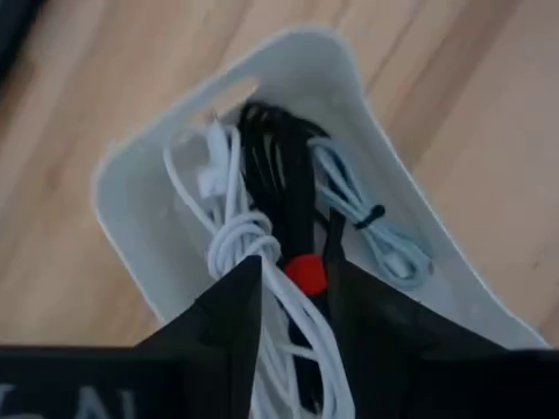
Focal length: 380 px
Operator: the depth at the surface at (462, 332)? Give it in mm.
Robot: The surface at (462, 332) sits about 66 mm away.
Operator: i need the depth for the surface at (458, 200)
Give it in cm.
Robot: About 19.6 cm.
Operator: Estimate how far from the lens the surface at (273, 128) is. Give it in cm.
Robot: I'd say 16.7 cm.
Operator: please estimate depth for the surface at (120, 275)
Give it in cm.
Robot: Depth: 21.2 cm.
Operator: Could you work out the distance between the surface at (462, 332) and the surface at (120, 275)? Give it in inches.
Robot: ~7.6 in
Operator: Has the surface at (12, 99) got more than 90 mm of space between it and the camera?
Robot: yes
